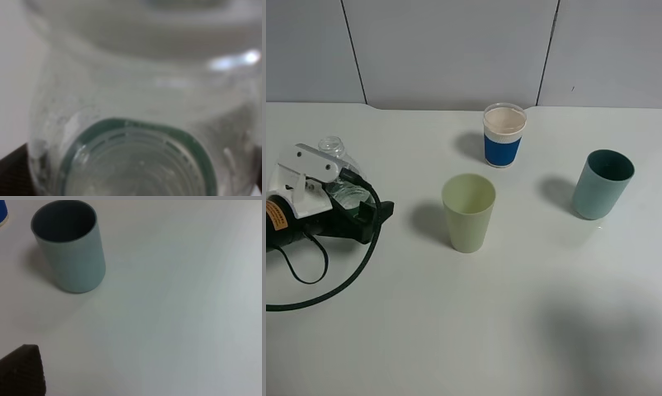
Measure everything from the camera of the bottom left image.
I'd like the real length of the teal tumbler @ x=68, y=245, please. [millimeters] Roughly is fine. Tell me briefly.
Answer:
Maybe 110 mm.
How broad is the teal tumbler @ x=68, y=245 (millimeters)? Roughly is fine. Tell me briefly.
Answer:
61 mm wide.
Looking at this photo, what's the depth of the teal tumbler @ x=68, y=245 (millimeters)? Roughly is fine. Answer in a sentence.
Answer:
That's 311 mm.
